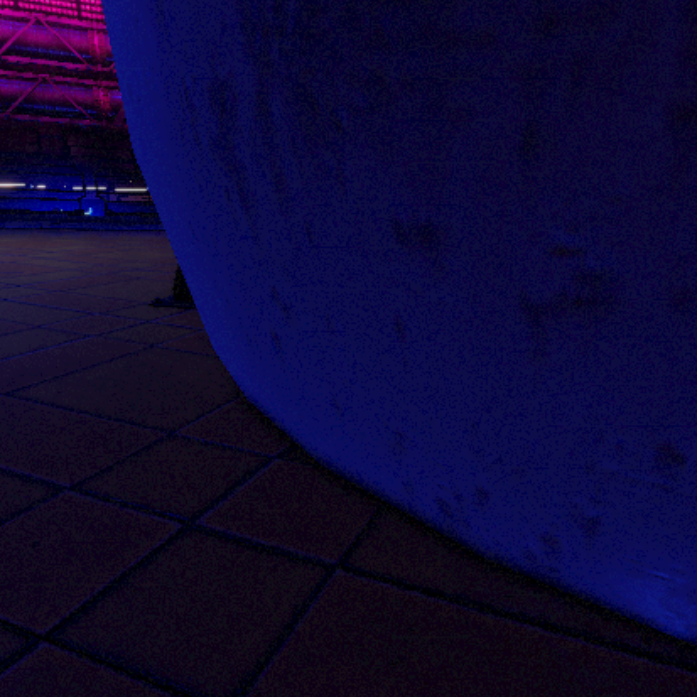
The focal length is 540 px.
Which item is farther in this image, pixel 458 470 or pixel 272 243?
pixel 272 243

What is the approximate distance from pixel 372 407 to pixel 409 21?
30.5 inches

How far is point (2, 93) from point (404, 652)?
119 ft

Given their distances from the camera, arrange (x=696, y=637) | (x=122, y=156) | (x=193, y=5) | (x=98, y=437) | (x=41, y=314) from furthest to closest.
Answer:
(x=122, y=156) → (x=41, y=314) → (x=98, y=437) → (x=193, y=5) → (x=696, y=637)

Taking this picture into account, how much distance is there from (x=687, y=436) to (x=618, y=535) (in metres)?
0.28

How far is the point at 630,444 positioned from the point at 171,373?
225 cm

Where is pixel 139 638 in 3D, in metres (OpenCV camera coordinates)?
(-0.42, 0.59, 1.07)

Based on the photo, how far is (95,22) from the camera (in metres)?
30.8

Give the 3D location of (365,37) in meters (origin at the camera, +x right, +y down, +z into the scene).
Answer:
(0.03, -0.47, 0.89)

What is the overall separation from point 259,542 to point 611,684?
2.85 ft

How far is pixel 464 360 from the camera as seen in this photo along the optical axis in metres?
0.99

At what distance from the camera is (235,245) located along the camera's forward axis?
145cm

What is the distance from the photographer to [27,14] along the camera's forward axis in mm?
29890

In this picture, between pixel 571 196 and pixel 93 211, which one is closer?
pixel 571 196

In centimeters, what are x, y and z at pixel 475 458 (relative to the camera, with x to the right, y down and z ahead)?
(27, 23, 110)

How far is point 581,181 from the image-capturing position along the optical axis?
2.41 ft

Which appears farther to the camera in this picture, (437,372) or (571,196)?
(437,372)

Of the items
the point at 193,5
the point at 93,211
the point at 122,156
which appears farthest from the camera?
the point at 122,156

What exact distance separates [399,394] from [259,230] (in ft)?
1.68

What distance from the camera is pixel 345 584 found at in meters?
1.22

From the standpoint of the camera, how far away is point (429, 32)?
0.80 m

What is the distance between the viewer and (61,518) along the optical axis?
4.86ft

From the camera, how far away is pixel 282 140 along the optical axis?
1.12 metres
